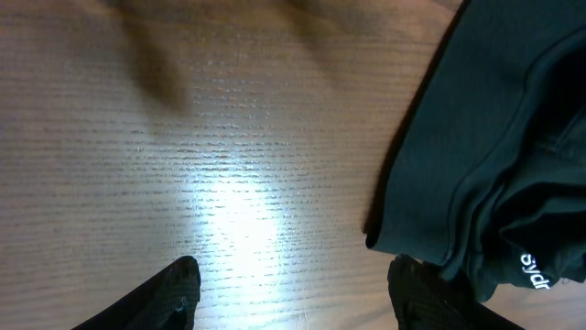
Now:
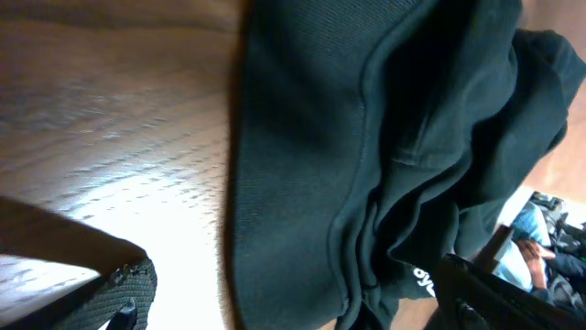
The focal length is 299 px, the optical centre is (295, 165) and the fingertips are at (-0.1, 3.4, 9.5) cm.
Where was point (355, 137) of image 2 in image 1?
[508, 113]
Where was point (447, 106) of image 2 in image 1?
out of view
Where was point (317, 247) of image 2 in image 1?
[443, 195]
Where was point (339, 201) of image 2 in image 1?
[478, 158]
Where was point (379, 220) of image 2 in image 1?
[501, 200]
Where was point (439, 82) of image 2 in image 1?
out of view
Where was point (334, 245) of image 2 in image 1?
[457, 201]
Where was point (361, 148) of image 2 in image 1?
[510, 122]
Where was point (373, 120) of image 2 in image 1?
[528, 106]
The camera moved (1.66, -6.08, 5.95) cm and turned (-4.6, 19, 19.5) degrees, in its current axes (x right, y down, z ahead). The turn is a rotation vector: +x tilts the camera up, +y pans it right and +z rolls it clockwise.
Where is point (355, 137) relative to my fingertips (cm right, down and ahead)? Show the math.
Same point in image 1: (508, 113)
Lens distortion: small
Without the rotation = (508, 113) rotated by (4.6, -19, -19.5) degrees = (360, 53)
Parallax in y = 53 − 137 = -84 px
Pixels from centre = 53 − 165 = -112 px
Depth = (focal length × move down − pixels from centre × move ahead) ÷ parallax = (299 × (-6.08) − (-112) × 5.95) ÷ (-84) = (-1817.92 − (-666.4)) ÷ (-84) = -1151.52 ÷ (-84) = 13.7 cm
Right of the camera = (x − centre x) × depth ÷ focal length = (355 − 295) × 13.7 ÷ 299 = 2.7 cm
Down from the camera = (y − centre y) × depth ÷ focal length = (137 − 165) × 13.7 ÷ 299 = -1.3 cm
Offset = (right, down, depth) − fingertips = (2.7, -1.3, 13.7) − (-0.1, 3.4, 9.5) = (2.8, -4.7, 4.2) cm
Between the fingers? no
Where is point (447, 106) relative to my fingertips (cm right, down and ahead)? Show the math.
Same point in image 1: out of view, so can't triangulate
Estimated depth ≈ 13.3 cm
Right of the camera = (x − centre x) × depth ÷ focal length = (447 − 295) × 13.3 ÷ 299 = 6.8 cm
Down from the camera = (y − centre y) × depth ÷ focal length = (106 − 165) × 13.3 ÷ 299 = -2.6 cm
Offset = (right, down, depth) − fingertips = (6.8, -2.6, 13.3) − (-0.1, 3.4, 9.5) = (6.9, -6.0, 3.8) cm
Between the fingers? no
